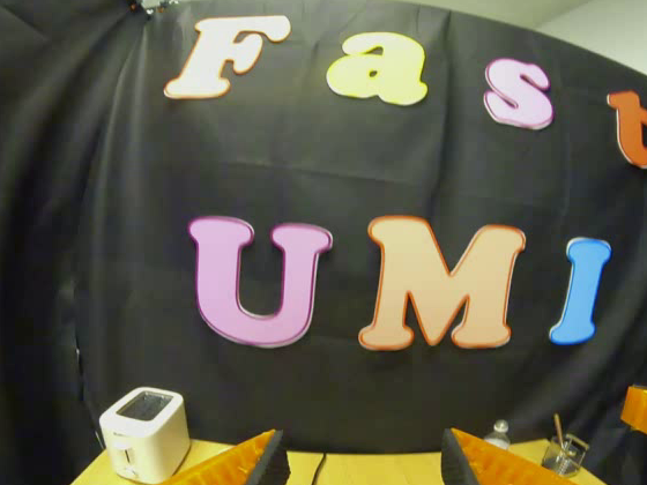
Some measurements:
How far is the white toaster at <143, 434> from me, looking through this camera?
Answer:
49.6 centimeters
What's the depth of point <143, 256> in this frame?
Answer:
73.0 centimeters
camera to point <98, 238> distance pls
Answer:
73.2 centimeters
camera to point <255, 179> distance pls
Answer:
73.4 centimeters
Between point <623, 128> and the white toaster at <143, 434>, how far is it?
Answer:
130.9 centimeters
